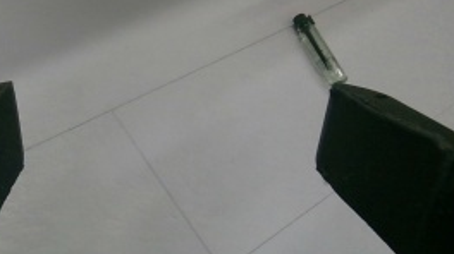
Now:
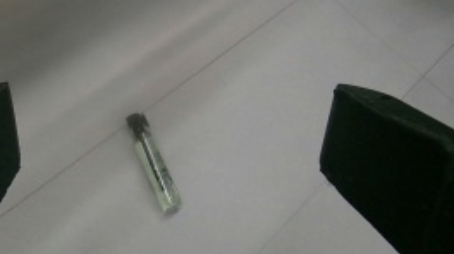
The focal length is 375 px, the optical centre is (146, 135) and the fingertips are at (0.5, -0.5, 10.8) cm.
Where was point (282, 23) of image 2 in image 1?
out of view
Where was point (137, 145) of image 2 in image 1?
[302, 39]
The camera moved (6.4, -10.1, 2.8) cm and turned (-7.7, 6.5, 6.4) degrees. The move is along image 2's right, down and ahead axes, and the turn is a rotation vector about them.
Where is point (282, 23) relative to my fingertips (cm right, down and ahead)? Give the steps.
Same point in image 1: out of view, so can't triangulate
Depth by eye ≈ 24.2 cm
Right of the camera = (x − centre x) × depth / focal length = (282 − 146) × 24.2 / 375 = 8.8 cm
Down from the camera = (y − centre y) × depth / focal length = (23 − 135) × 24.2 / 375 = -7.2 cm
From the fingertips = (right, down, depth) − fingertips = (8.8, -7.2, 24.2) − (0.5, -0.5, 10.8) = (8.3, -6.7, 13.4) cm
Between the fingers? no
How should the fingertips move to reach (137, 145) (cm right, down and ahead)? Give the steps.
Same point in image 1: (302, 39)
Lens distortion: small
Corrected for the turn = (302, 39) rotated by (7.7, -6.5, -6.4) degrees = (246, -27)
Disparity in y = -27 − 145 = -172 px
Pixels from centre = -27 − 135 = -162 px
Depth = (focal length × move down − pixels from centre × move ahead) / disparity = (375 × (-10.1) − (-162) × 2.8) / (-172) = (-3787.5 − (-453.6)) / (-172) = -3333.9 / (-172) = 19.4 cm
Right of the camera = (x − centre x) × depth / focal length = (137 − 146) × 19.4 / 375 = -0.5 cm
Down from the camera = (y − centre y) × depth / focal length = (145 − 135) × 19.4 / 375 = 0.5 cm
From the fingertips = (right, down, depth) − fingertips = (-0.5, 0.5, 19.4) − (0.5, -0.5, 10.8) = (-1.0, 1.0, 8.6) cm
Between the fingers? no
